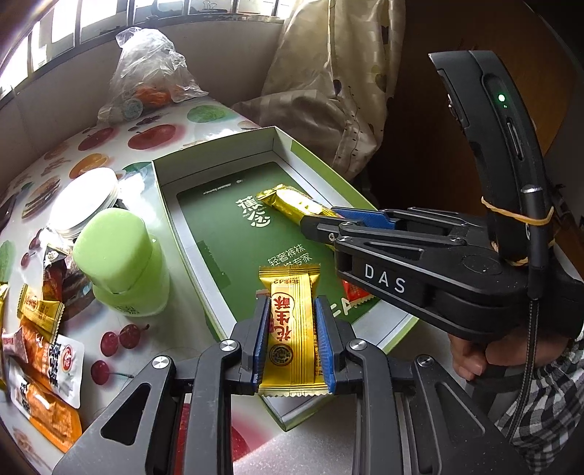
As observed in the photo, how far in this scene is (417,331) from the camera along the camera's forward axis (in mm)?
153

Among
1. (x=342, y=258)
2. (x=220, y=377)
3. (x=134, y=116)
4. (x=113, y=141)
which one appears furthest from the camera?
(x=134, y=116)

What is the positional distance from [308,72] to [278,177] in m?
0.528

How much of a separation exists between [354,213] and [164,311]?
0.159m

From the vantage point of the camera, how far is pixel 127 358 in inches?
4.42

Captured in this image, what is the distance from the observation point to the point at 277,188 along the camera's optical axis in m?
0.200

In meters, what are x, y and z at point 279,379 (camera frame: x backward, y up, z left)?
(-0.094, -0.064, 0.005)

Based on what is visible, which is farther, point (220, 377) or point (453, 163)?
point (453, 163)

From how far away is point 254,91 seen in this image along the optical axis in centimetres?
56.9

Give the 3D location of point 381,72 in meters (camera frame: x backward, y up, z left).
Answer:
(-0.409, 0.440, -0.233)

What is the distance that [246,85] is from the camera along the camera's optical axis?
1.777 ft

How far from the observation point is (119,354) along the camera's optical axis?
112mm

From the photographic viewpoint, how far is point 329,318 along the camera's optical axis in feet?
0.319

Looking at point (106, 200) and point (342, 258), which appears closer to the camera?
point (342, 258)

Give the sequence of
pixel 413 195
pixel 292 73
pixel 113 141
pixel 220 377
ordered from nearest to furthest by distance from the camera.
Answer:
pixel 220 377, pixel 113 141, pixel 292 73, pixel 413 195

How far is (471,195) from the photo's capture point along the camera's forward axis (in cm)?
59.3

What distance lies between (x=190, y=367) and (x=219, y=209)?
0.506 ft

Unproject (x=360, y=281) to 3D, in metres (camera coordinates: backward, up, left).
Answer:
(-0.089, -0.015, -0.029)

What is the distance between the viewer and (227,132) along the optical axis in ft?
0.956

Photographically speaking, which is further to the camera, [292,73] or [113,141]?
[292,73]

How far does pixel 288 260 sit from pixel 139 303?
0.114 m

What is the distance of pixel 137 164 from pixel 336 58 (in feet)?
1.630

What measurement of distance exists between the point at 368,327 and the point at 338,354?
3.49 inches
